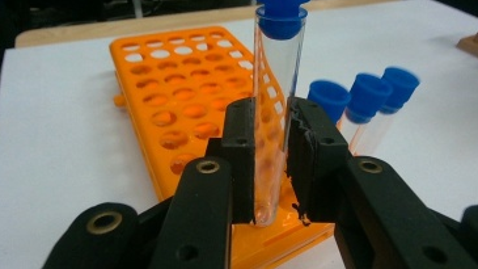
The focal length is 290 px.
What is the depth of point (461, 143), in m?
0.282
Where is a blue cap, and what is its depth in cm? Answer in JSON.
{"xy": [329, 95], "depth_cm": 9.9}
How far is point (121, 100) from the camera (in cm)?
25.8
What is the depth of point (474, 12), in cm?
100.1
